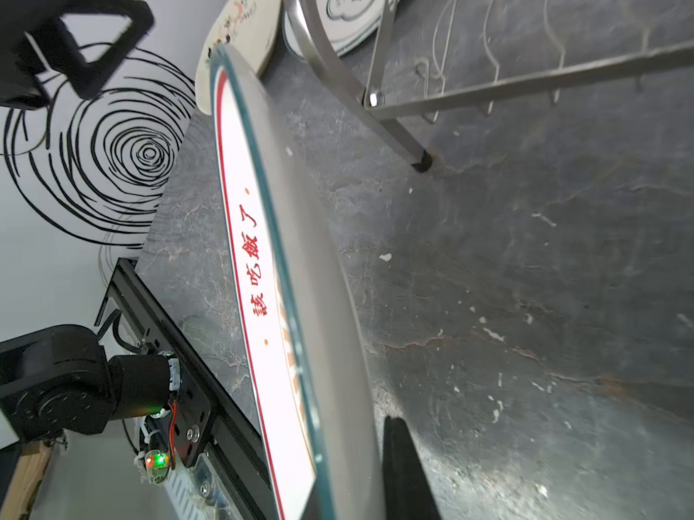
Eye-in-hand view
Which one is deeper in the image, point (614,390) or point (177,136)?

Between point (177,136) and point (614,390), the more distant from the lens is point (177,136).

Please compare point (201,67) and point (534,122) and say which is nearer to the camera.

Of point (201,67) and point (534,122), the one in front from the camera's view is point (534,122).

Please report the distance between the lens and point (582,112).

Looking through the camera, point (582,112) is about 19.7 cm away.

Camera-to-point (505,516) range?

Relative to the camera, point (505,516) sits at a depth of 18.9 cm.

